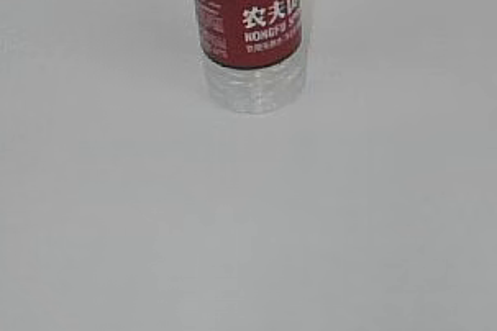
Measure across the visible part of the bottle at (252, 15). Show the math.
Real size ≈ 6.0 cm
Edges: (198, 19), (301, 12)
Size in the image = √((301 − 198)² + (19 − 12)²) = 103 px
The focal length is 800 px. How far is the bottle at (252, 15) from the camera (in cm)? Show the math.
Depth = focal length × real size ÷ size in the image = 800 × 6.0 ÷ 103 = 46.6 cm
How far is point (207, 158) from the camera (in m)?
0.481
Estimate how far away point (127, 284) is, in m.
0.422
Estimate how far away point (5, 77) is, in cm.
53.8
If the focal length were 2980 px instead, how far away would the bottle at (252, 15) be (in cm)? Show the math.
Depth = focal length × real size ÷ size in the image = 2980 × 6.0 ÷ 103 = 173.6 cm
